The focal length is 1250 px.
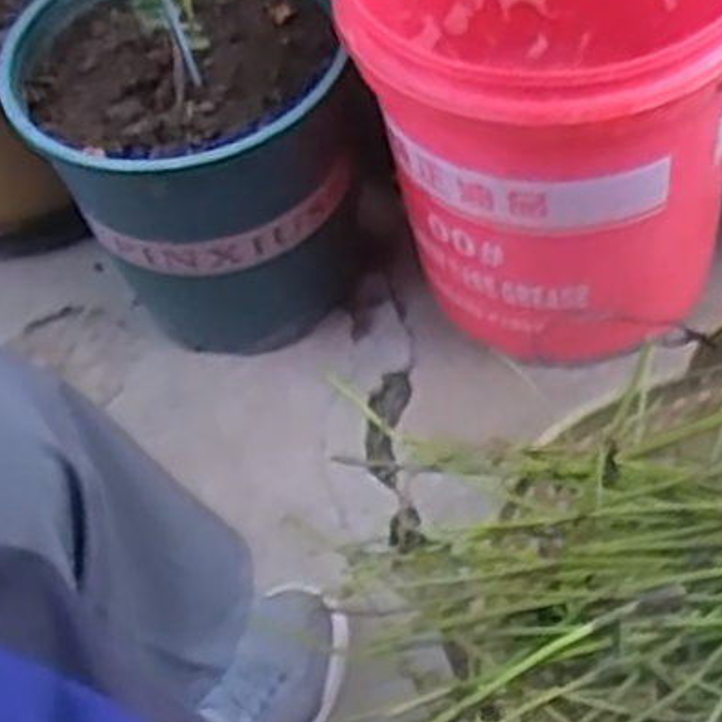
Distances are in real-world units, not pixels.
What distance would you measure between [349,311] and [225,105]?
9.15 inches

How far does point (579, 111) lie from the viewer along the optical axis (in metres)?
0.76

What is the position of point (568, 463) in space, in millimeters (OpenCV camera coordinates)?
(132, 65, 786)

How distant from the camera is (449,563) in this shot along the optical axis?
0.77 meters

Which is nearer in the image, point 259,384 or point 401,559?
point 401,559

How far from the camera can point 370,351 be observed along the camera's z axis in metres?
1.07

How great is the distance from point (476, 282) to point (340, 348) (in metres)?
0.16

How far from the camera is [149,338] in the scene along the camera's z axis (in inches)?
43.83

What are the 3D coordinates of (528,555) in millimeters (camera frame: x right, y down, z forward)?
(100, 115, 747)

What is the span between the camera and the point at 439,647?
750mm

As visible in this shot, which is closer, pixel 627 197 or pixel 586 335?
pixel 627 197

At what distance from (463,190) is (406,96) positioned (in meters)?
0.10

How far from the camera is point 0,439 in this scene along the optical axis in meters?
0.44

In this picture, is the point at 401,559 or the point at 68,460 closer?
the point at 68,460

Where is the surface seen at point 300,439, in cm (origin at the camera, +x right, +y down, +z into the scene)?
(-4.8, 6.3, 103.4)

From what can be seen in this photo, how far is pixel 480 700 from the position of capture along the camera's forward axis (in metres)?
0.70

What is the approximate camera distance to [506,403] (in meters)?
1.00

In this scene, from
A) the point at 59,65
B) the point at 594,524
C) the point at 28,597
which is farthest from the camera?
the point at 59,65

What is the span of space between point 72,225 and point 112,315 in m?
0.10

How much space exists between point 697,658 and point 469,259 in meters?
0.38

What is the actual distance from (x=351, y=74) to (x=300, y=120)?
0.161ft

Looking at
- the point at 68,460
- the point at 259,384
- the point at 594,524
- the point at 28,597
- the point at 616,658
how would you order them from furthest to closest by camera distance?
the point at 259,384
the point at 594,524
the point at 616,658
the point at 68,460
the point at 28,597

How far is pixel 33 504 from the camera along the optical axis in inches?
17.95
